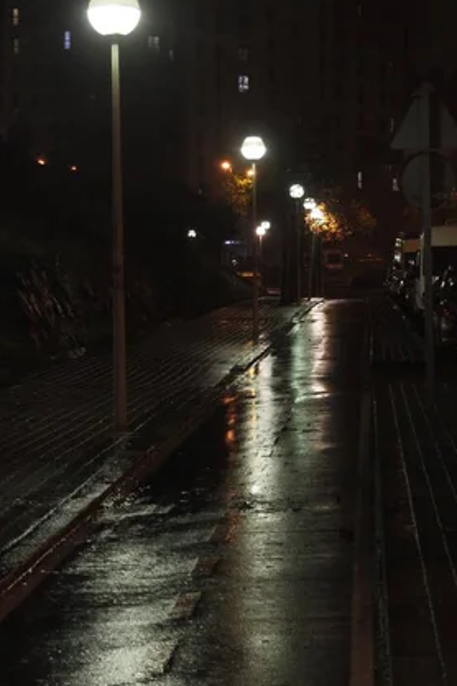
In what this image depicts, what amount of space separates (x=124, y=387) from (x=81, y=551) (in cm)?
609

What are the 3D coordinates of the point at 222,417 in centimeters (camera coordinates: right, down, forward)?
(-7, 93, 1779)

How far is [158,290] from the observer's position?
4038 cm

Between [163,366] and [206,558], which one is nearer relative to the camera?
[206,558]

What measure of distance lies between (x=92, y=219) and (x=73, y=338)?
48.3 feet

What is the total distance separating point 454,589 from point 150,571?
199cm

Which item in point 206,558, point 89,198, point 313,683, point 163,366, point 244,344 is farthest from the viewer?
point 89,198

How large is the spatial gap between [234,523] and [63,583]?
2.08 metres

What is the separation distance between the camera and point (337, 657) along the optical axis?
689cm

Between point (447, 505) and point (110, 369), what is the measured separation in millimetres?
13363

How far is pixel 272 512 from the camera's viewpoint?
11.0 m

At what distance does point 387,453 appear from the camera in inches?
556

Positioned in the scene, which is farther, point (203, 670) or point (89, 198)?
point (89, 198)

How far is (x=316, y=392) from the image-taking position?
67.3 feet

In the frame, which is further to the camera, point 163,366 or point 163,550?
point 163,366

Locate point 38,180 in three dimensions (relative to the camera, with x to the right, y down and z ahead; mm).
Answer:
(-5414, -4641, 40457)

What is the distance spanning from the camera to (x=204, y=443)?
15401 mm

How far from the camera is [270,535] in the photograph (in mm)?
10094

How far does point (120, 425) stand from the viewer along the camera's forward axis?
15.7m

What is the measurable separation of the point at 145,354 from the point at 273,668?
838 inches

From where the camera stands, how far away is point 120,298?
15852mm

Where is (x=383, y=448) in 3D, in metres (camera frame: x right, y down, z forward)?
(1.59, 1.07, 14.49)

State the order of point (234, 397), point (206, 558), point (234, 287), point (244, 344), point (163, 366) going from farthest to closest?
point (234, 287), point (244, 344), point (163, 366), point (234, 397), point (206, 558)
